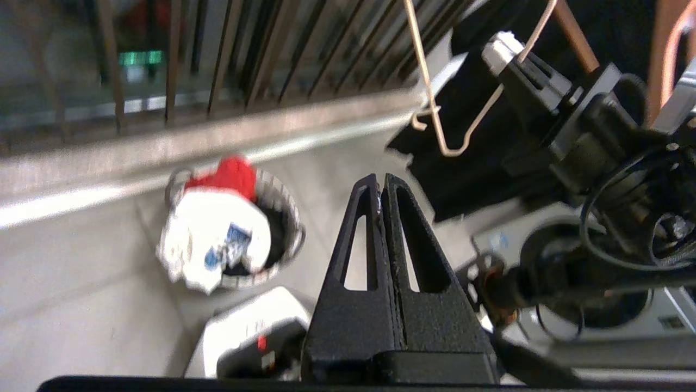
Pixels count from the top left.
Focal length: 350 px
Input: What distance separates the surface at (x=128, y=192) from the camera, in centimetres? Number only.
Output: 118.5
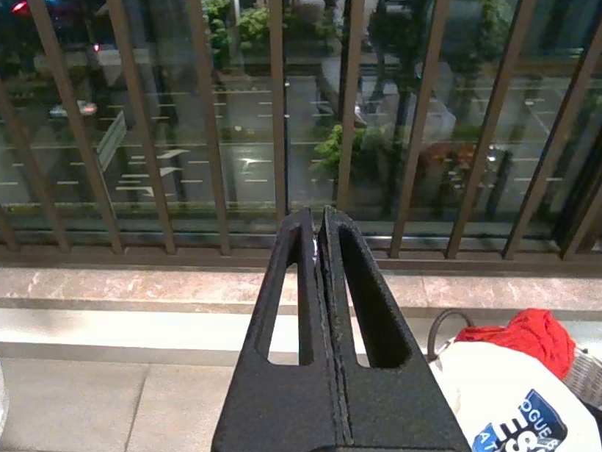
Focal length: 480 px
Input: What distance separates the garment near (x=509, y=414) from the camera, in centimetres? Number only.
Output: 72.2
